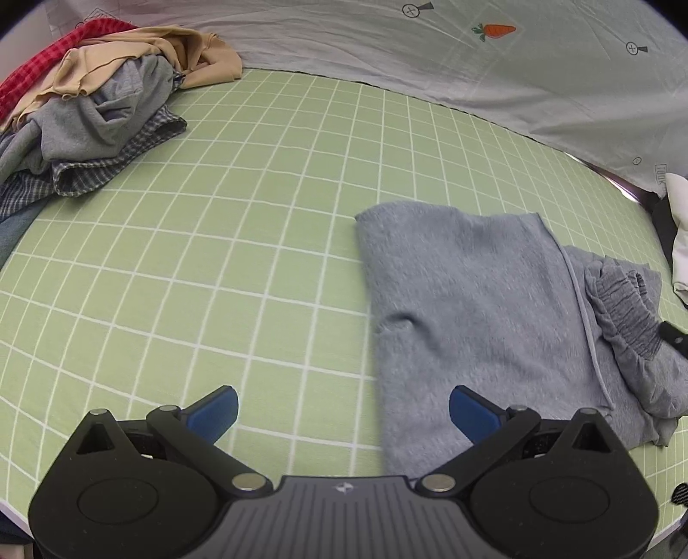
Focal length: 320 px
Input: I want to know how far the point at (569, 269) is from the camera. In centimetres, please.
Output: 26.6
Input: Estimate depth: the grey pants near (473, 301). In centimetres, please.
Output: 23.0
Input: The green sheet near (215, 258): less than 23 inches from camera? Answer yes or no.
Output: yes
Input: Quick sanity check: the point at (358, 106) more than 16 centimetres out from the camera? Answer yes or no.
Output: yes
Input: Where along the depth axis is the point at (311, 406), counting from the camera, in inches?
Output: 7.9
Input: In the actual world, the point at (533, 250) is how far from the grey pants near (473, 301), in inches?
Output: 4.3
